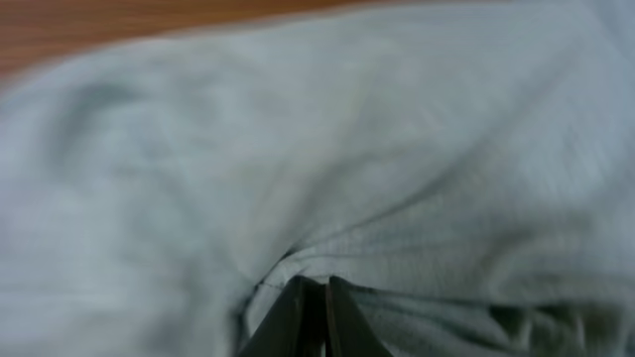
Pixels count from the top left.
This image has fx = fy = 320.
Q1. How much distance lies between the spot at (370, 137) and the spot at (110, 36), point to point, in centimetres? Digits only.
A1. 10.3

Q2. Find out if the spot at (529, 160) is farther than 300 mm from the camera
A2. no

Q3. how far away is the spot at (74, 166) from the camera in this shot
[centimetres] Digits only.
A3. 11.0

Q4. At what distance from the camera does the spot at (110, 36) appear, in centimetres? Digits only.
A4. 11.6

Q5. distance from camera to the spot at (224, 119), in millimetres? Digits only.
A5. 119

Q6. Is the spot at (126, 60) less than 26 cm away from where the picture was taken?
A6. yes

